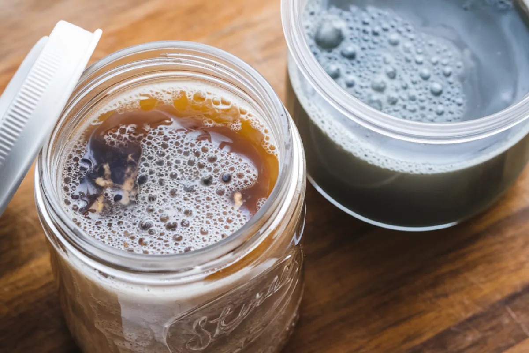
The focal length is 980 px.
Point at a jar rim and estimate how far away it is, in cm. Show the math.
Pixel: (210, 250)
Edges: (75, 248), (270, 87)
Size in the image = sqrt((270 - 75)^2 + (248 - 87)^2) = 253 px
Real size: about 7.9 cm
Distance = focal length * real size / size in the image = 980 * 7.9 / 253 = 30.6 cm
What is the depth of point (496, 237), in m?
0.407
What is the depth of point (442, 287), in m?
0.396
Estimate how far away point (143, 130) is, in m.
0.354
